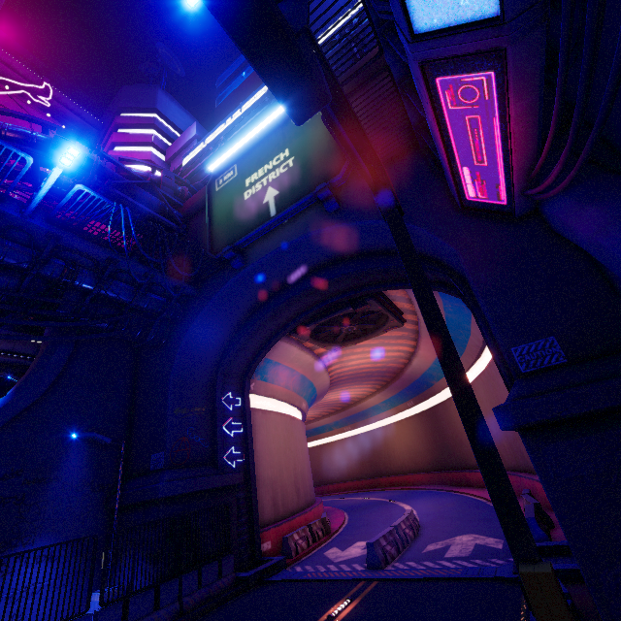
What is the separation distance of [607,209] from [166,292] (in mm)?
15217

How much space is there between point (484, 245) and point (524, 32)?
5.00 m

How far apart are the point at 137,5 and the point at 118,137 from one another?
32082 mm

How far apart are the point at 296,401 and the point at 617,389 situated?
839 inches

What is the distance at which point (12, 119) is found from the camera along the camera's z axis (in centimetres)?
2228

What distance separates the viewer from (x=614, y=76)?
3.26 meters

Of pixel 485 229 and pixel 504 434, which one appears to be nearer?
pixel 485 229

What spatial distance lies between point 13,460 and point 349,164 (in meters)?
16.5

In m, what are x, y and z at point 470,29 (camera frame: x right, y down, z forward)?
(2.37, -4.17, 4.61)

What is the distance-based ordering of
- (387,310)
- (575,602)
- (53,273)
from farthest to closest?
(387,310) > (53,273) > (575,602)

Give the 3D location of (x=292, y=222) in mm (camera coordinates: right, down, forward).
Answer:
(-764, -3736, 13211)

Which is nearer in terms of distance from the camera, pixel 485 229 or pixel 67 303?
pixel 485 229

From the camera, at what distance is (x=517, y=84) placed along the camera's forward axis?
5082 millimetres

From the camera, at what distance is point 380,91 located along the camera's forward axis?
12703mm

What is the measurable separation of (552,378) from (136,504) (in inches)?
580

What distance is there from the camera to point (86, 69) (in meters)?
51.3

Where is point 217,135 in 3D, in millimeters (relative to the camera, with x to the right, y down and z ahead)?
(-6295, -11898, 21094)

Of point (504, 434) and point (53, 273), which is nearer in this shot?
point (53, 273)

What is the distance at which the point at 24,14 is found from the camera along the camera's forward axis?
45.2 m

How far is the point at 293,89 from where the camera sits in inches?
80.9

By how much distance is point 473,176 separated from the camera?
7625 mm

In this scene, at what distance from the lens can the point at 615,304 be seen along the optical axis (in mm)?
6691

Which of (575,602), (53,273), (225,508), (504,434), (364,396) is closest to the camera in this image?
(575,602)
